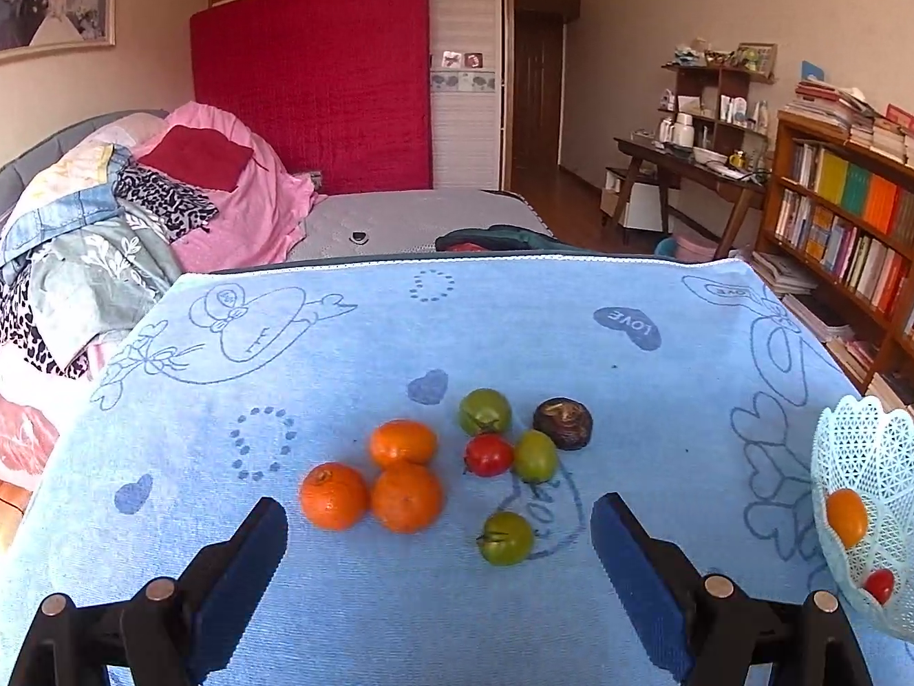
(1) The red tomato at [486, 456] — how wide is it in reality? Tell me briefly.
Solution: Maybe 3.0 cm.
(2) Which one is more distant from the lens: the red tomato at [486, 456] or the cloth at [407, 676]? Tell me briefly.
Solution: Looks like the red tomato.
